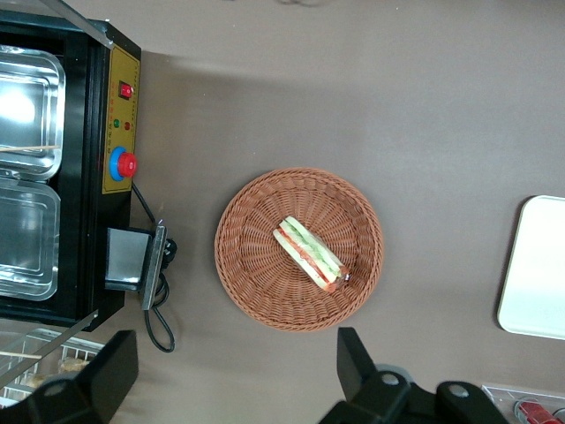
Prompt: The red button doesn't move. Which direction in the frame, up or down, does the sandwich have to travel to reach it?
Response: up

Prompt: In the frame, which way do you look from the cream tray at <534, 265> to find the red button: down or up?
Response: up

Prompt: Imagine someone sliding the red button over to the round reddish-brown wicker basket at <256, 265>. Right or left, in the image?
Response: right

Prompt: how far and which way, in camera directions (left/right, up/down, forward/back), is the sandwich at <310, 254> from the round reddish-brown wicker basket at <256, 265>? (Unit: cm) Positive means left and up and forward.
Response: (-9.5, 3.0, -8.8)

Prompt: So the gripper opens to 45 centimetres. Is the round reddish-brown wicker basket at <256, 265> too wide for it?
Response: No.

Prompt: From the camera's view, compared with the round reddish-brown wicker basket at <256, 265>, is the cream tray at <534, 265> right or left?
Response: right

